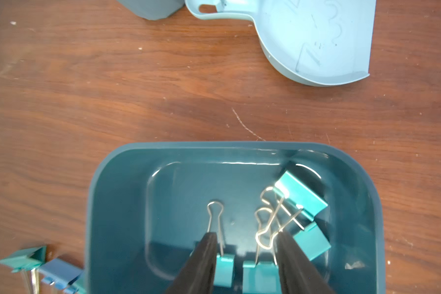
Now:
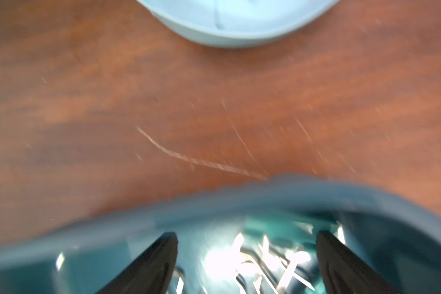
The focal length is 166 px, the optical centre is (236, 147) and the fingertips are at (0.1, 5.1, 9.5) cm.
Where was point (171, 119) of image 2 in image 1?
[254, 110]
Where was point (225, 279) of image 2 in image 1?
[248, 213]
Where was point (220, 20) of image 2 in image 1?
[298, 67]
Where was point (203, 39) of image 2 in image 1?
[286, 73]
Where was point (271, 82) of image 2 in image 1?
[317, 108]
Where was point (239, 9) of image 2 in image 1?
[310, 65]
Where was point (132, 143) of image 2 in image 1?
[226, 116]
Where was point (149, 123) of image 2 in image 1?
[240, 108]
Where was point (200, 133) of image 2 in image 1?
[268, 122]
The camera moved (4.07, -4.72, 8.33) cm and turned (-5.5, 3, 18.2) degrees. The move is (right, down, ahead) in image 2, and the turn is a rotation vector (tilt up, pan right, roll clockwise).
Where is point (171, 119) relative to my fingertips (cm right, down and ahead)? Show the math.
Same point in image 1: (254, 110)
Lens distortion: small
With the camera's turn undone = (254, 110) rotated by (5.5, -3, -18.2) degrees = (230, 91)
Disparity in x = 230 - 171 = 59 px
Pixels from centre = 230 - 236 = -6 px
Depth = (focal length · move right - pixels from centre · move ahead) / disparity = (166 · 4.07 - (-6) · 8.33) / 59 = (675.62 - (-49.98)) / 59 = 725.6 / 59 = 12.3 cm
Right of the camera = (x - centre x) · depth / focal length = (171 - 236) · 12.3 / 166 = -4.8 cm
Down from the camera = (y - centre y) · depth / focal length = (119 - 147) · 12.3 / 166 = -2.1 cm
From the fingertips = (right, down, depth) - fingertips = (-4.8, -2.1, 12.3) - (0.1, 5.1, 9.5) = (-4.9, -7.2, 2.8) cm
If I closed now, would that point be between the fingertips? no
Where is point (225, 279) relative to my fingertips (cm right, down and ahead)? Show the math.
Same point in image 1: (248, 213)
Lens distortion: small
With the camera's turn undone = (248, 213) rotated by (5.5, -3, -18.2) degrees = (256, 190)
Disparity in y = 190 - 279 = -89 px
Pixels from centre = 190 - 147 = 43 px
Depth = (focal length · move down - pixels from centre · move ahead) / disparity = (166 · (-4.72) - 43 · 8.33) / (-89) = (-783.52 - 358.19) / (-89) = -1141.71 / (-89) = 12.8 cm
Right of the camera ≈ -0.9 cm
Down from the camera ≈ 9.5 cm
From the fingertips = (right, down, depth) - fingertips = (-0.9, 9.5, 12.8) - (0.1, 5.1, 9.5) = (-1.0, 4.4, 3.3) cm
If I closed now, would that point be between the fingertips? no
